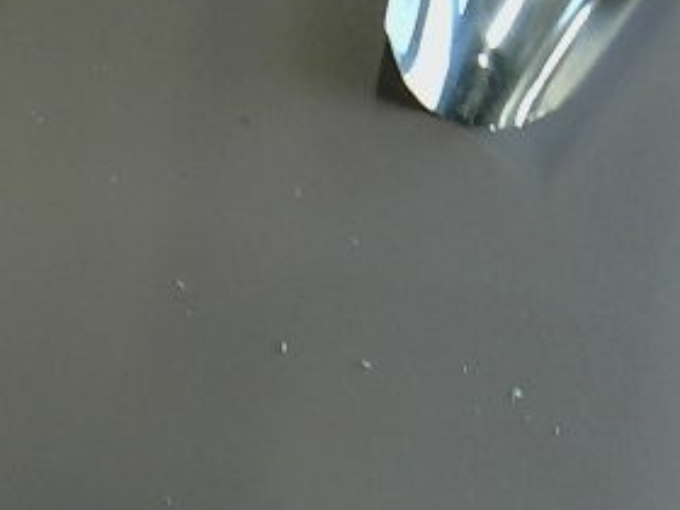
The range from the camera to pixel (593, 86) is 413 millimetres.
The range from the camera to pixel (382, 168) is 405 millimetres.
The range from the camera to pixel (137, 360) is 388 millimetres.
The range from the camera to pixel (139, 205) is 400 millimetres.
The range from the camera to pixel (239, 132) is 406 millimetres.
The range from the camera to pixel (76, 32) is 413 millimetres.
